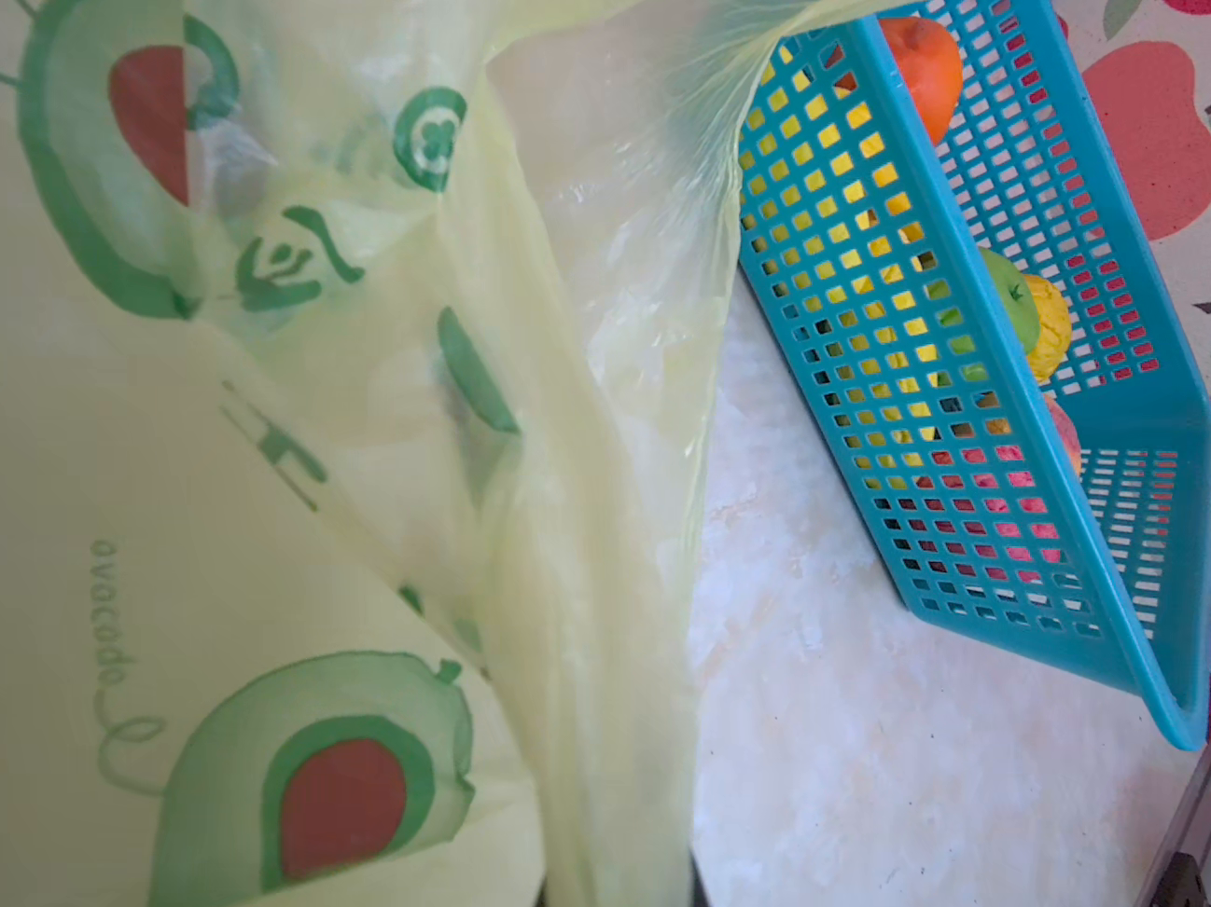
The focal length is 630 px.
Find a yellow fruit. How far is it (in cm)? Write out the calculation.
Position in the image: (1054, 312)
Edge pixels: (1047, 281), (1050, 376)
Size in the image = sqrt((1050 - 1047)^2 + (376 - 281)^2) = 95 px
True size: about 5.1 cm
Distance = focal length * true size / size in the image = 630 * 5.1 / 95 = 33.8 cm
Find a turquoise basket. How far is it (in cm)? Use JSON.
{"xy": [1066, 569], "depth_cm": 22.9}
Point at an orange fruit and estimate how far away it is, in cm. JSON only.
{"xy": [924, 48], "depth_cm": 29.0}
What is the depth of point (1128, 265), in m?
0.353
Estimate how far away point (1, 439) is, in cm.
12.8
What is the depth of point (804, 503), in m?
0.285
